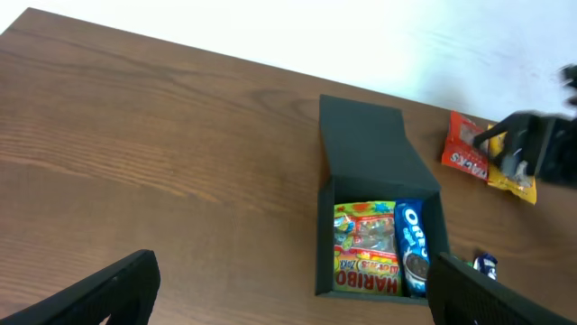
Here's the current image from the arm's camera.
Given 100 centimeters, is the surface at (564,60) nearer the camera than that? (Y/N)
Y
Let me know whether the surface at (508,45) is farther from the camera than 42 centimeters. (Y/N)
Y
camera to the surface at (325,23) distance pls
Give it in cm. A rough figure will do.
59 centimeters
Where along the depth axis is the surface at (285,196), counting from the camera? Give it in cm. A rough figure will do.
53 centimeters
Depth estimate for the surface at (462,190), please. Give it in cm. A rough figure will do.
61 centimeters
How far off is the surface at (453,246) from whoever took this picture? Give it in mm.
549 millimeters
